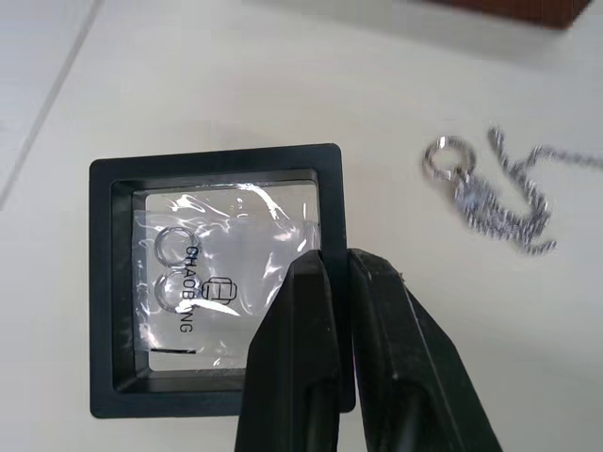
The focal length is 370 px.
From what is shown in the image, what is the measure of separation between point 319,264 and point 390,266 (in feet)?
0.054

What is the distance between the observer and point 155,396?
93 millimetres

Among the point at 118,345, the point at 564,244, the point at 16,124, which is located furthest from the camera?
the point at 16,124

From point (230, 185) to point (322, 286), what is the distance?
0.045 m

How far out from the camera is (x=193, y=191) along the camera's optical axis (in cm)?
10.7

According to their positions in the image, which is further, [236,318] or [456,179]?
[456,179]

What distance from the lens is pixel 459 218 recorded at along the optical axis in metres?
0.160

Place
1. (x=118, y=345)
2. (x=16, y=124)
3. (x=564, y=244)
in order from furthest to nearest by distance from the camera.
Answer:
(x=16, y=124) → (x=564, y=244) → (x=118, y=345)

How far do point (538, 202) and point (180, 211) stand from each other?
0.475ft

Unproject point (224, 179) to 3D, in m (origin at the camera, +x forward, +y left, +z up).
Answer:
(0.103, 0.021, 0.013)

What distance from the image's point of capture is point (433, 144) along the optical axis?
0.542 feet

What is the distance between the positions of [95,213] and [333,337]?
0.075 metres

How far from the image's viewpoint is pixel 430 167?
0.539 ft

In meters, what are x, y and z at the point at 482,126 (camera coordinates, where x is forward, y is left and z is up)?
(0.164, -0.081, 0.044)

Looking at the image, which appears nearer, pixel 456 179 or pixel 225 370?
pixel 225 370

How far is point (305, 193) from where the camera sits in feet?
0.342

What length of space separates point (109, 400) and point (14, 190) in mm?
157

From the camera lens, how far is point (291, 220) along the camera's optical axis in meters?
0.104

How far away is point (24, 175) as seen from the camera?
0.194m

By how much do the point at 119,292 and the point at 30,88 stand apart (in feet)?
0.561

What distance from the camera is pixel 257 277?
103 millimetres

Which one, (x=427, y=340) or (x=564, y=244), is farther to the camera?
(x=564, y=244)

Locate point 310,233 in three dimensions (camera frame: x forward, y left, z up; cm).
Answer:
(10.3, -0.2, -0.2)
